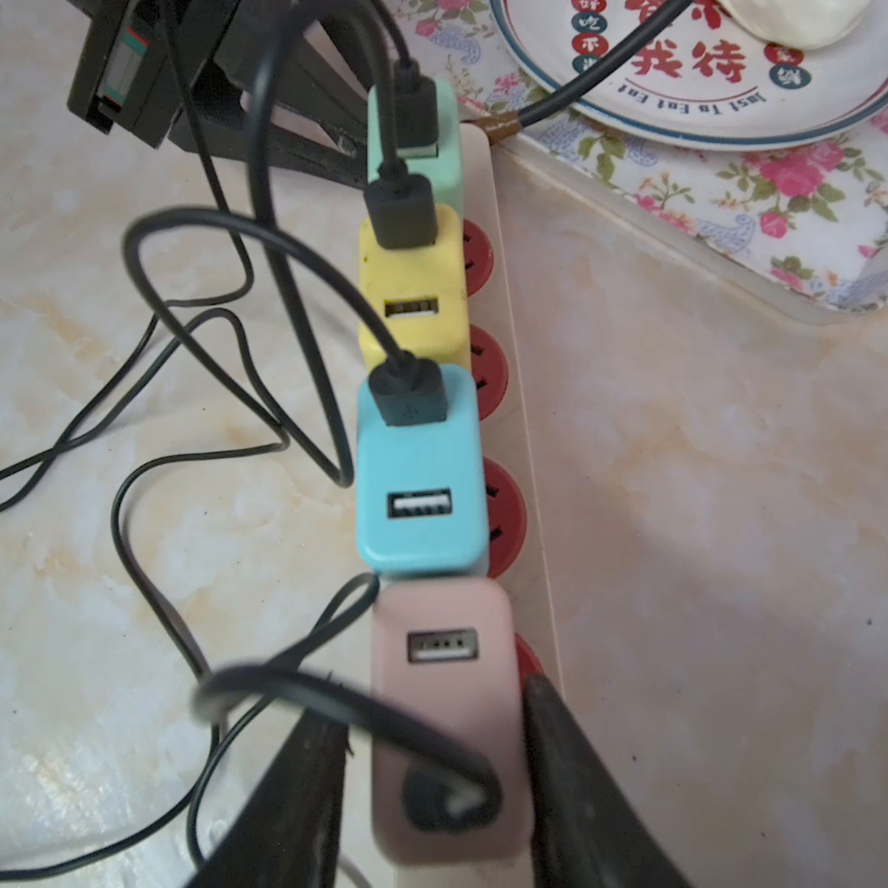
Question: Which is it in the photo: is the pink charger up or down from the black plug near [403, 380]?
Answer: Down

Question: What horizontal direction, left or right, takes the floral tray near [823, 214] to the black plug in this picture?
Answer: Left

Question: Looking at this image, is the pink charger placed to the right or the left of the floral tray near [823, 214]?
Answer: Left

